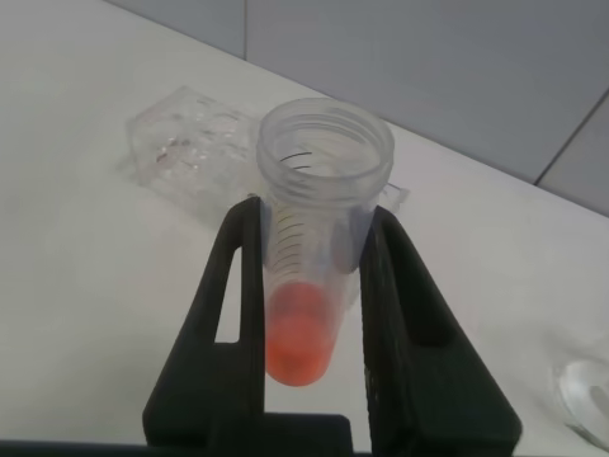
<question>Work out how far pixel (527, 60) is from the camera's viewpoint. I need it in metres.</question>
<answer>0.399 metres</answer>
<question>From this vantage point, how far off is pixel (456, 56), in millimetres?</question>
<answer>429 millimetres</answer>
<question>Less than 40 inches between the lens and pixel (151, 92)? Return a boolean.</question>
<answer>true</answer>
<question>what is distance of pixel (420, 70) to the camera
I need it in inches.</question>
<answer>18.0 inches</answer>
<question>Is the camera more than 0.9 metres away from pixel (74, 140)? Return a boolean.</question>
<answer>false</answer>
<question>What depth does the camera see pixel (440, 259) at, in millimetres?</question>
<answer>391 millimetres</answer>
